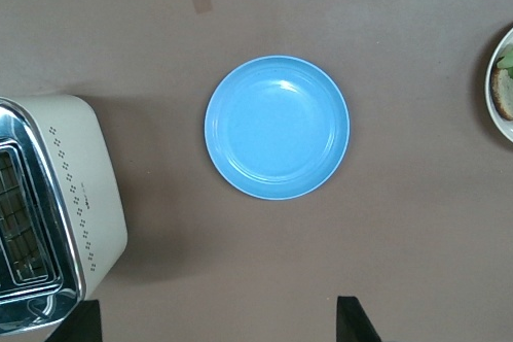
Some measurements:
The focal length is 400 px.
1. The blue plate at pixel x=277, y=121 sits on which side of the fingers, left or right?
Right.
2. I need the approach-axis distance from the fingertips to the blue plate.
402 millimeters.
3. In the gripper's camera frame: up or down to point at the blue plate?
Up.
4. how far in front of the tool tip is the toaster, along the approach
262 millimeters.
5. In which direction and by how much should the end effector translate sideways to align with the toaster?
235 millimeters to the left.
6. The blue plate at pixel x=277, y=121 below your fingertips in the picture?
No.
